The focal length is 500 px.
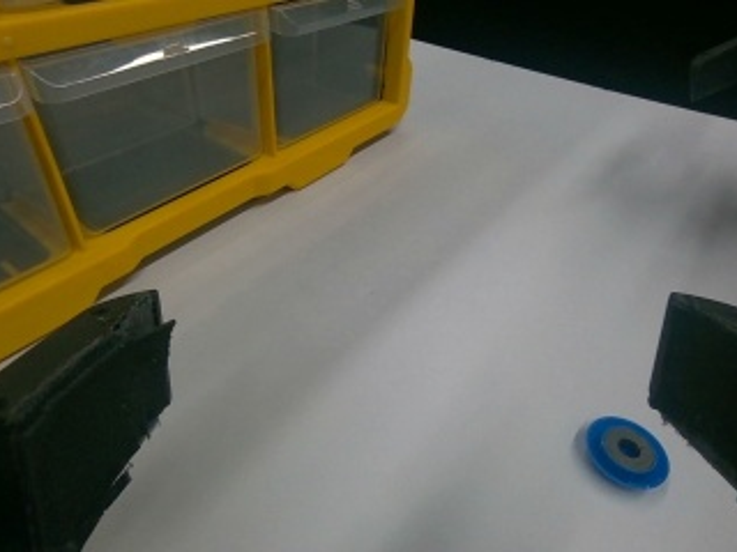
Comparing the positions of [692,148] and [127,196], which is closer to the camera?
[127,196]

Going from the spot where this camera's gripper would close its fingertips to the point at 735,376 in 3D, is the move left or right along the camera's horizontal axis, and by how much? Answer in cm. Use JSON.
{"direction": "right", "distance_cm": 4.4}

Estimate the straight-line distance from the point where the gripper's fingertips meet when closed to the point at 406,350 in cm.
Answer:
11.5

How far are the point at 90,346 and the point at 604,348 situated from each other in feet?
0.74

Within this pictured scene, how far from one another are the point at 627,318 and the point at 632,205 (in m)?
0.12

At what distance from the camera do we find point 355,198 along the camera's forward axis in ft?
1.03

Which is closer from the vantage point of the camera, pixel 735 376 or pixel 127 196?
pixel 735 376

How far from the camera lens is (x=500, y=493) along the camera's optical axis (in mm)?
179

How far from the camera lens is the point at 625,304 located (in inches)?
10.21

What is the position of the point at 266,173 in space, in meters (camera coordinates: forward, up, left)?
(0.290, 0.059, 0.059)

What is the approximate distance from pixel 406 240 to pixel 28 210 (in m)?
0.18

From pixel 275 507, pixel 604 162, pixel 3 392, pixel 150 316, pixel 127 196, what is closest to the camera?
pixel 3 392

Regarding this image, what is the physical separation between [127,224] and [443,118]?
0.27 metres

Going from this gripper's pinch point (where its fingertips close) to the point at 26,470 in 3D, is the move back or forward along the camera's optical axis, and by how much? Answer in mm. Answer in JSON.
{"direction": "back", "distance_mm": 57}

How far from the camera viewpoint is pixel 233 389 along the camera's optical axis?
0.664 ft

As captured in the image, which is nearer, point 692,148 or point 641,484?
point 641,484

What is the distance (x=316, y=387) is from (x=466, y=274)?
106 mm

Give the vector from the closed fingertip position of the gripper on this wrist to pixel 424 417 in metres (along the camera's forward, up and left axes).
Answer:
(0.086, -0.049, -0.014)

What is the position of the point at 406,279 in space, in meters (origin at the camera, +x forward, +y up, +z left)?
(0.262, -0.002, -0.020)

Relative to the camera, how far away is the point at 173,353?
21.4 centimetres

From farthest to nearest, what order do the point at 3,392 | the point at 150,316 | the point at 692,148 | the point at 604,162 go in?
the point at 692,148 → the point at 604,162 → the point at 150,316 → the point at 3,392

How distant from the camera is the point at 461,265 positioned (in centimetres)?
27.3

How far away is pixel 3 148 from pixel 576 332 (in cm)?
25.3

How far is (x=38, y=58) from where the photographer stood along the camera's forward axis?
0.573ft

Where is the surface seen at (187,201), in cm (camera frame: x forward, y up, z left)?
(26.1, 3.9, 9.5)

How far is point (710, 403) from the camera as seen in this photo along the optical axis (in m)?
0.08

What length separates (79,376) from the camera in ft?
0.22
